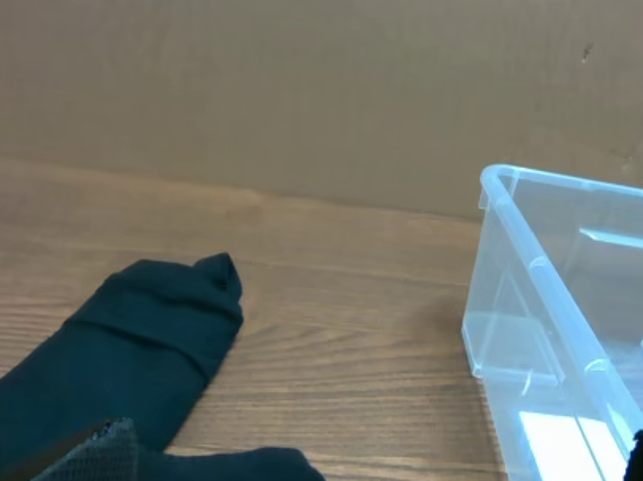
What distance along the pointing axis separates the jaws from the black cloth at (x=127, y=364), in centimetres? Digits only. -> 15.8
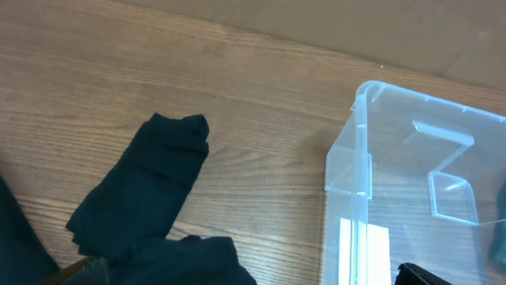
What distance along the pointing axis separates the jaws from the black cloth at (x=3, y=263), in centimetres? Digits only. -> 14.3
